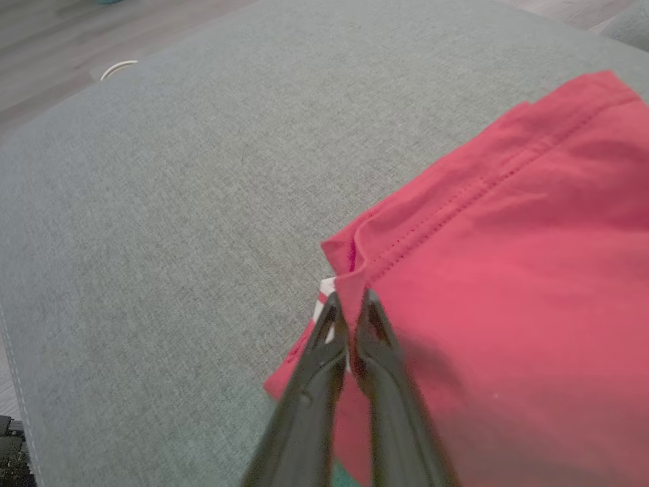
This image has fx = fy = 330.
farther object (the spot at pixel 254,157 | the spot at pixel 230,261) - the spot at pixel 254,157
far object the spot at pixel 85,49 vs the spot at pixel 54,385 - the spot at pixel 85,49
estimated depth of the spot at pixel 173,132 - 25 cm
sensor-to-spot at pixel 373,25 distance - 30 cm
